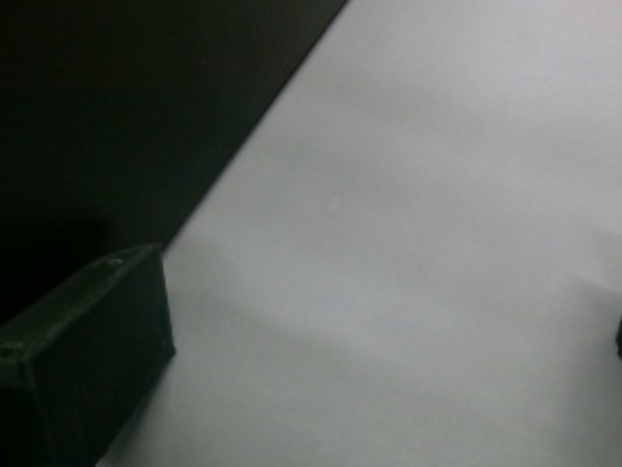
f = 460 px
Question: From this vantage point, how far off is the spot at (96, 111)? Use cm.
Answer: around 9.2 cm

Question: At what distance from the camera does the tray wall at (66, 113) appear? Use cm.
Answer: around 8.6 cm

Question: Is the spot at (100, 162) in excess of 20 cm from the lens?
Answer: no

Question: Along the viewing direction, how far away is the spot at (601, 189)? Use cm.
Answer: around 12.1 cm

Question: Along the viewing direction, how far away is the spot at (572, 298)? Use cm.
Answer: around 10.9 cm

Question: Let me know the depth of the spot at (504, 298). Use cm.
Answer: around 11.2 cm

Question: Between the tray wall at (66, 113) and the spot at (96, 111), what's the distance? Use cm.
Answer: around 0.6 cm

